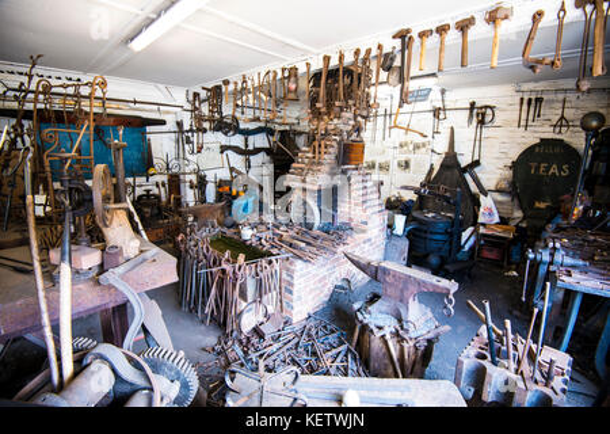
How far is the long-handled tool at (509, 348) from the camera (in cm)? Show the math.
Edge pixels: (507, 319), (511, 371)
Actual span across the line of sight ≈ 34.2 cm
Span in pixels = √((511 - 507)² + (371 - 319)²) = 52 px
Focal length ≈ 290 px
Distance from the camera = focal length · actual span / span in pixels = 290 · 34.2 / 52 = 190.7 cm
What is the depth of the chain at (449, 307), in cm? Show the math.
Edge pixels: (450, 294), (449, 317)
Actual span across the line of sight ≈ 21.0 cm
Span in pixels = √((450 - 449)² + (317 - 294)²) = 23 px
Distance from the camera = focal length · actual span / span in pixels = 290 · 21.0 / 23 = 264.8 cm
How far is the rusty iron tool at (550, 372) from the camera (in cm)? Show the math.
Edge pixels: (552, 358), (549, 387)
Actual span across the line of sight ≈ 16.4 cm
Span in pixels = √((552 - 549)² + (387 - 358)²) = 29 px
Distance from the camera = focal length · actual span / span in pixels = 290 · 16.4 / 29 = 164.0 cm
